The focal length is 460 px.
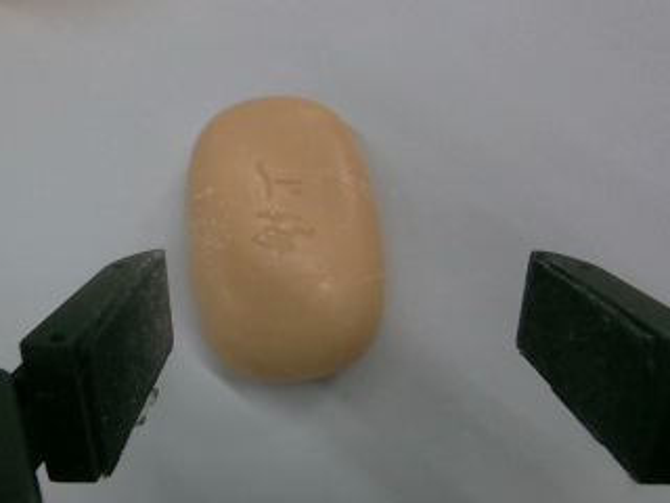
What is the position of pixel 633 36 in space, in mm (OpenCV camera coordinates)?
(116, -84, 183)

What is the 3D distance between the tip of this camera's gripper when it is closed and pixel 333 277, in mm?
7

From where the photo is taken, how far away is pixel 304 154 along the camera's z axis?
0.130m

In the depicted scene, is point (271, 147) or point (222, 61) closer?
point (271, 147)

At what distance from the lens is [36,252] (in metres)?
0.144

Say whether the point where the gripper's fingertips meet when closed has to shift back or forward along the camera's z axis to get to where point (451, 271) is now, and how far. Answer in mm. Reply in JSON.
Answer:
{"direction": "forward", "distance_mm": 33}

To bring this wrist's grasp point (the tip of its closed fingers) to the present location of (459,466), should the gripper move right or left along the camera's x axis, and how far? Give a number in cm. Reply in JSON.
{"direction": "right", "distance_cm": 3.2}

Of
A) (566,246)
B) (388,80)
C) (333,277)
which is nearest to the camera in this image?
(333,277)

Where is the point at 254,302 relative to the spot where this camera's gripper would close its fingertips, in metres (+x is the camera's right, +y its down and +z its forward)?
(-0.023, 0.007, 0.004)

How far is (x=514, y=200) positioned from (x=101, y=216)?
139 mm

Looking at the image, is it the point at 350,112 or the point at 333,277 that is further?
the point at 350,112

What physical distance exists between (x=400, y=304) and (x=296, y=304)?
0.128ft

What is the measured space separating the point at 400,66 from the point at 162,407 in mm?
146

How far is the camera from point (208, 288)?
0.394 ft

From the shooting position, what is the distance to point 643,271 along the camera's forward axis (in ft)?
0.486

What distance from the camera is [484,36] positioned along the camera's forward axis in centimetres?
18.2

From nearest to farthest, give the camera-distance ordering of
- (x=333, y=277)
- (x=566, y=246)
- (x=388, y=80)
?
1. (x=333, y=277)
2. (x=566, y=246)
3. (x=388, y=80)

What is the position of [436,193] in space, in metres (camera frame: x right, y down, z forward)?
(0.034, -0.019, 0.156)

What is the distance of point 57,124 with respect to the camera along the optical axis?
0.161 m

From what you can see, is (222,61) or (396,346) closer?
(396,346)

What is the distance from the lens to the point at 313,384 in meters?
0.132

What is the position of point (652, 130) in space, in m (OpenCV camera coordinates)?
(0.112, -0.043, 0.167)

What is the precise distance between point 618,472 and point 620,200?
8.5cm

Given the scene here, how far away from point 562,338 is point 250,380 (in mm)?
84

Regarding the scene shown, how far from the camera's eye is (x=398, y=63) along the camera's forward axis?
17.5cm

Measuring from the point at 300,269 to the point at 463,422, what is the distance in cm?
6.4

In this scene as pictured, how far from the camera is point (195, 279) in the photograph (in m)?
0.123
